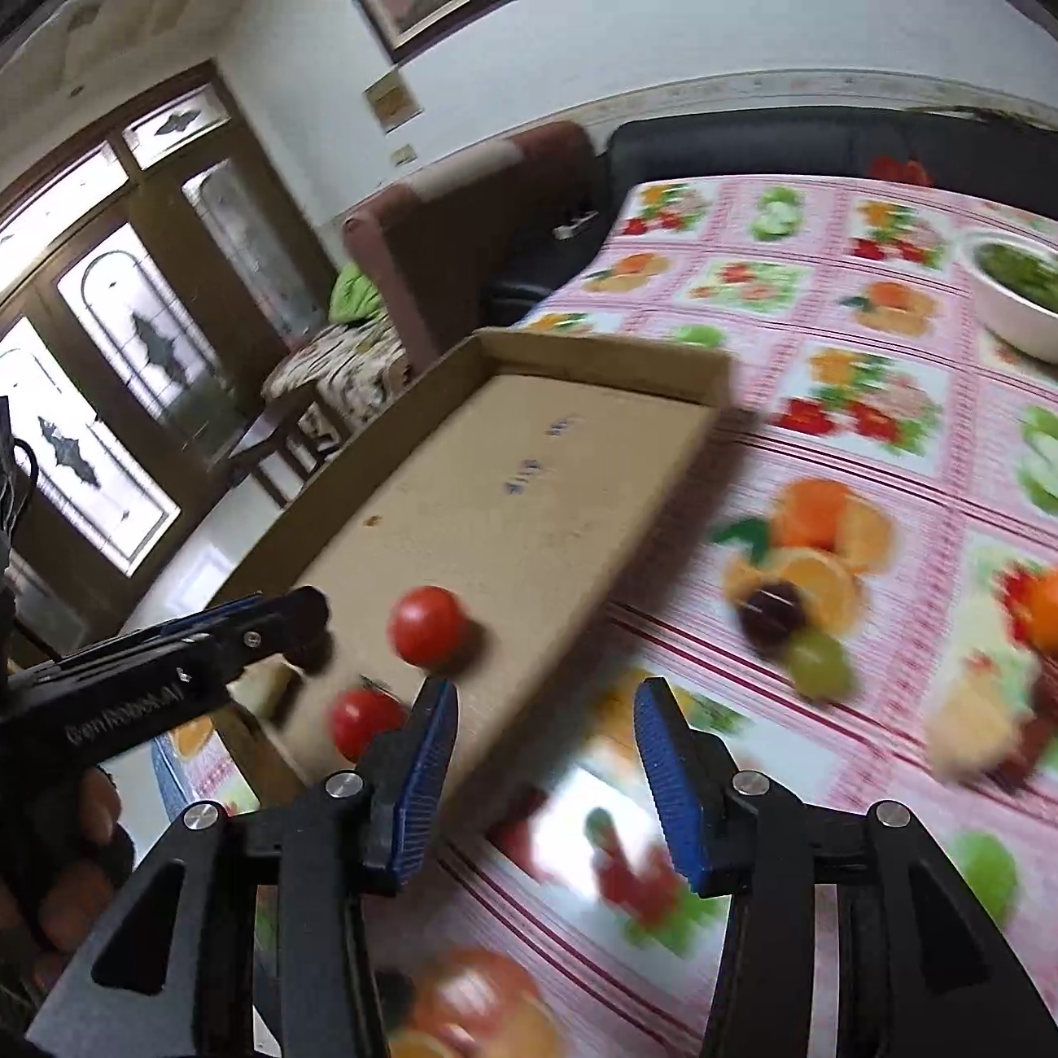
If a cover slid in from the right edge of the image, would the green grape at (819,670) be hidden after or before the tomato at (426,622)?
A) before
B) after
A
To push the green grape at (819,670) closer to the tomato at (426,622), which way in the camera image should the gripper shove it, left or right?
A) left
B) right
A
